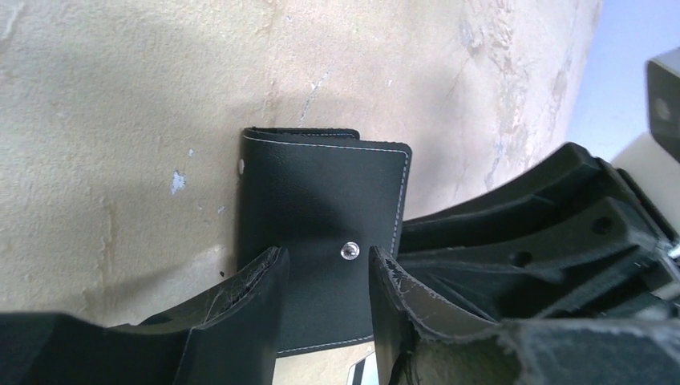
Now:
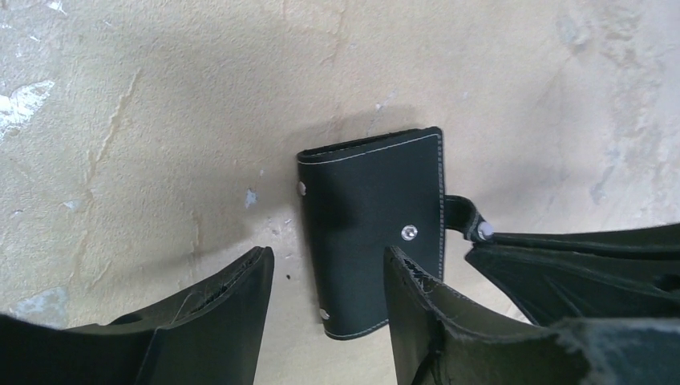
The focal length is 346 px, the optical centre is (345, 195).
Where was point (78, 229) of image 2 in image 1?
out of view
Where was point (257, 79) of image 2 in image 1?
[185, 41]
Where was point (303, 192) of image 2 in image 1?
[241, 172]
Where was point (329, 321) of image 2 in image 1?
hidden
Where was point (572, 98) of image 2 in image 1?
[470, 95]
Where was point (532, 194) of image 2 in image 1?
[443, 181]
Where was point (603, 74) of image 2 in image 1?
[491, 76]
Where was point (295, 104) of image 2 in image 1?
[228, 75]
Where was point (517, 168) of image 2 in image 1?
[431, 157]
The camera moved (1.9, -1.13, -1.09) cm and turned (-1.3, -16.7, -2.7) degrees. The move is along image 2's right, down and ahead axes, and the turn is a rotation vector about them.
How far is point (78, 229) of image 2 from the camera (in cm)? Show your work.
Match in image 1: out of view, so can't triangulate
Estimated depth ≈ 12.4 cm
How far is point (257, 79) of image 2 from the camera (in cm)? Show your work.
Match in image 1: (185, 41)
Lens distortion: small
With the camera's turn undone = (185, 41) rotated by (1.3, 16.7, 2.7) degrees = (301, 40)
Shift in x = 301 - 257 = 44 px
Pixels from centre = 301 - 345 = -44 px
Depth = (focal length · move right - pixels from centre · move ahead) / shift = (346 · 1.9 - (-44) · (-1.09)) / 44 = (657.4 - 47.96) / 44 = 609.44 / 44 = 13.9 cm
